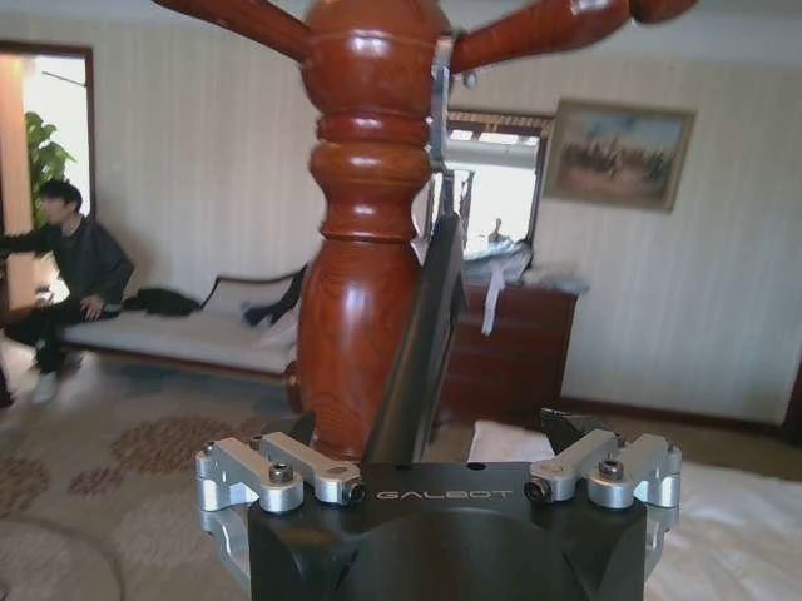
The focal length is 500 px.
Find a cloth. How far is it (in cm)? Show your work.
Position in the image: (93, 263)
Opposite edges: (60, 270), (91, 221)
Span in pixels = √((91 - 60)² + (270 - 221)²) = 58 px
Physical span ≈ 35.2 cm
Distance = focal length · physical span / span in pixels = 500 · 35.2 / 58 = 303.4 cm
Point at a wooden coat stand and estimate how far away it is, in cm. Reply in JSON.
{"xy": [364, 53], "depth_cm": 25.1}
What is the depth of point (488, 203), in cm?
320.0
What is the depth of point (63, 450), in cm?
229.9
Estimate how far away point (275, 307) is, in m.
3.260
